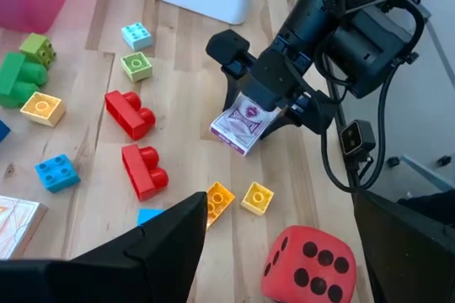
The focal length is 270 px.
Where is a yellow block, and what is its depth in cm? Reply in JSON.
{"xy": [43, 108], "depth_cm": 34.0}
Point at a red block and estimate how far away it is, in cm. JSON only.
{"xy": [148, 176], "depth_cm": 32.1}
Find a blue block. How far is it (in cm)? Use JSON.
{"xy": [58, 176], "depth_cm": 30.6}
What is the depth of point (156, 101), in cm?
40.2
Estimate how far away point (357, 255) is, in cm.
38.1
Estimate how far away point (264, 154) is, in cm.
41.0
